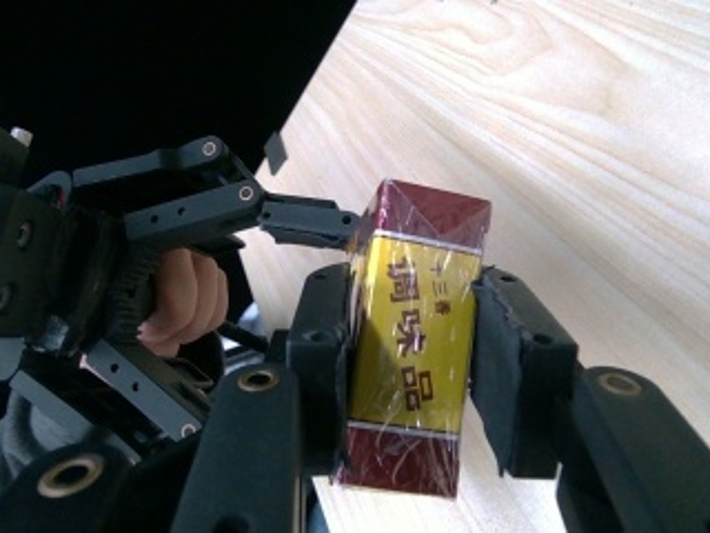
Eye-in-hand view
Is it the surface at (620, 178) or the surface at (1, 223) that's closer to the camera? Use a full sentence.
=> In the comparison between the surface at (620, 178) and the surface at (1, 223), the closer to the camera is the surface at (1, 223).
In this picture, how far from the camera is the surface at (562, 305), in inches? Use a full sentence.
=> The camera is separated from the surface at (562, 305) by 7 inches.
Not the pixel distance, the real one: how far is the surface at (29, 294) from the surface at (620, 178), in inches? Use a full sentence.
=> Between the surface at (29, 294) and the surface at (620, 178), the distance is 8 inches.
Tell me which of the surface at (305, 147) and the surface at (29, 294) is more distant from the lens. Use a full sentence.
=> Comparing the surface at (29, 294) and the surface at (305, 147), the more distant object is the surface at (305, 147).
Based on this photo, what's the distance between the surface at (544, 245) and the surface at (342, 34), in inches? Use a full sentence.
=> The actual distance between the surface at (544, 245) and the surface at (342, 34) is close to 11 inches.
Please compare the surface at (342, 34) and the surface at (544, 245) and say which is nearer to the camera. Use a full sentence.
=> Between the surface at (342, 34) and the surface at (544, 245), the one that comes first in depth is the surface at (544, 245).
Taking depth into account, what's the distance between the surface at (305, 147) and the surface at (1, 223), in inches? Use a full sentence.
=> As the crow flies, the surface at (305, 147) to the surface at (1, 223) is 11 inches.
